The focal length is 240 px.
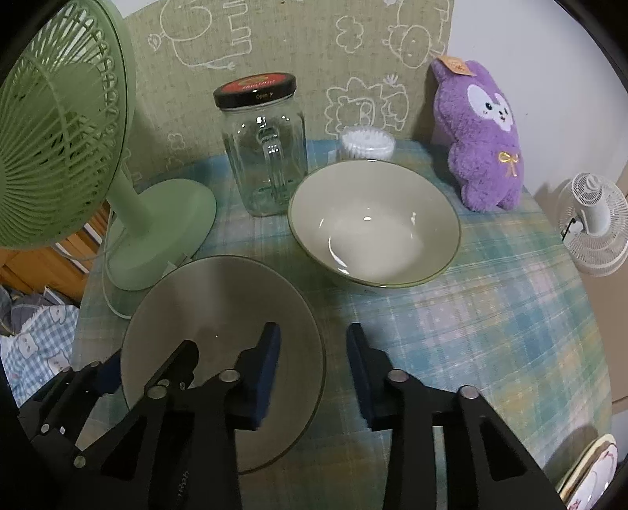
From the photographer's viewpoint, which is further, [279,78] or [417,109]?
[417,109]

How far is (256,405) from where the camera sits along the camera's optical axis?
67mm

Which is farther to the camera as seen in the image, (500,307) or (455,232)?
(500,307)

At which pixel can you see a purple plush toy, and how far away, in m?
(482, 132), 0.197 m

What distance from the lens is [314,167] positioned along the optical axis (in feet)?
0.96

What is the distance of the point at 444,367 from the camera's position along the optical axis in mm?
163

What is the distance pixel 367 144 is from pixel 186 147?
26.0cm

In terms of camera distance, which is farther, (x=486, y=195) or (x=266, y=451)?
(x=486, y=195)

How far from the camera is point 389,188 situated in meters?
0.19

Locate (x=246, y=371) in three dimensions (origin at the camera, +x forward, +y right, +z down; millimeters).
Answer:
(81, -24, 37)

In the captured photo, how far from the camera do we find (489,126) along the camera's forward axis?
0.622ft

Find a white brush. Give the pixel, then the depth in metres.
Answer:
(366, 143), 0.206 metres

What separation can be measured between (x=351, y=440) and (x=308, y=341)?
94mm

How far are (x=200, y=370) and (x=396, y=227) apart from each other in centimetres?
19.7

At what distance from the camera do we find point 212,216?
258mm

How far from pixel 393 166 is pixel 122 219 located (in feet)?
0.94

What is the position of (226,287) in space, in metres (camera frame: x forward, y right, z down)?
(0.149, -0.055, 0.012)

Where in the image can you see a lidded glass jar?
[265, 149]

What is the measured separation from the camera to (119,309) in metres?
0.20

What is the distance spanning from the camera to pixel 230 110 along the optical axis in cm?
15.4
